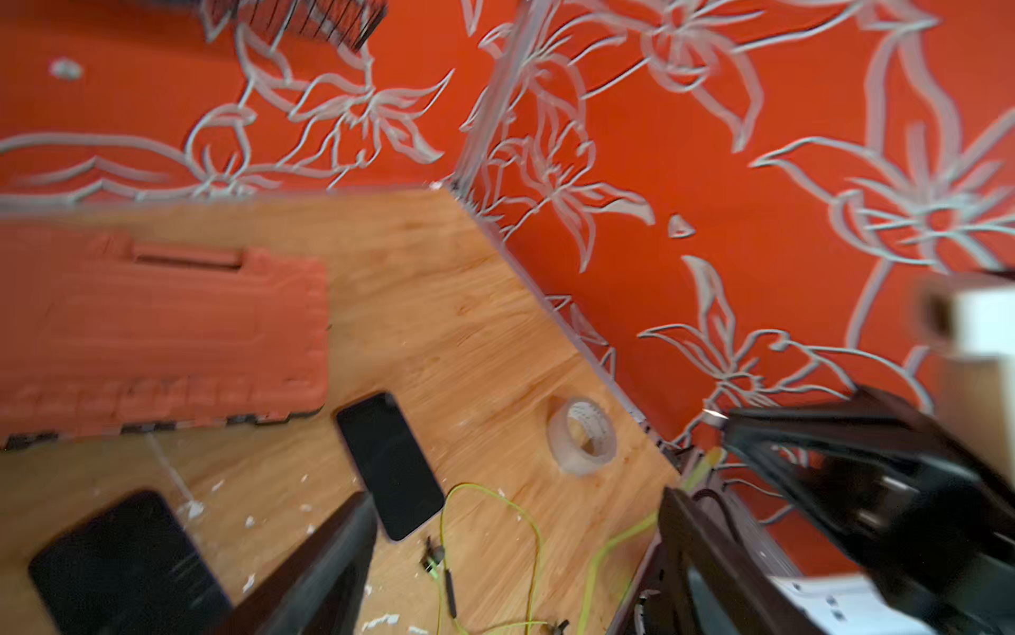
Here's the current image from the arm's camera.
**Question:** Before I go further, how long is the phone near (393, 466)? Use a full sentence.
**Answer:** Taking its longest dimension, the phone near (393, 466) measures about 5.8 in.

